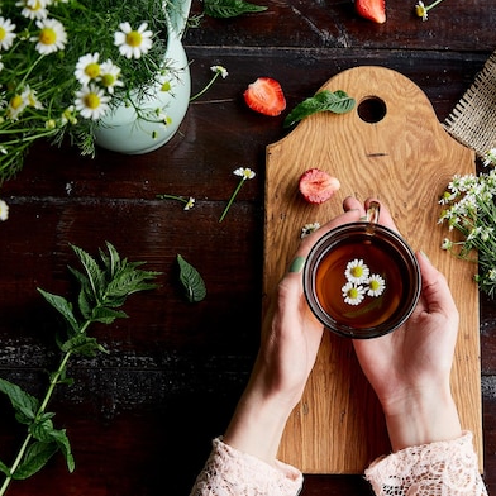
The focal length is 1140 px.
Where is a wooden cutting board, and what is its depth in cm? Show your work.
Pixel: (411, 192)
Edges: (358, 473), (377, 67)
Apparent size = sqrt((377 - 358)^2 + (473 - 67)^2) = 406 px
Physical size: about 35.2 cm
Depth = focal length * physical size / apparent size = 1140 * 35.2 / 406 = 98.8 cm
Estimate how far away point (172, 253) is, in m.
1.014
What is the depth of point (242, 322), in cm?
100.3
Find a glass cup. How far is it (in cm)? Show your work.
Pixel: (362, 279)
Edges: (359, 337), (371, 204)
Apparent size = sqrt((371 - 359)^2 + (337 - 204)^2) = 134 px
Physical size: about 10.5 cm
Depth = focal length * physical size / apparent size = 1140 * 10.5 / 134 = 89.3 cm
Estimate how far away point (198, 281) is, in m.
0.997
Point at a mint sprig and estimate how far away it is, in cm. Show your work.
Pixel: (320, 105)
Edges: (285, 118), (353, 99)
Apparent size = sqrt((353 - 285)^2 + (118 - 99)^2) = 71 px
Physical size: about 6.1 cm
Depth = focal length * physical size / apparent size = 1140 * 6.1 / 71 = 97.9 cm
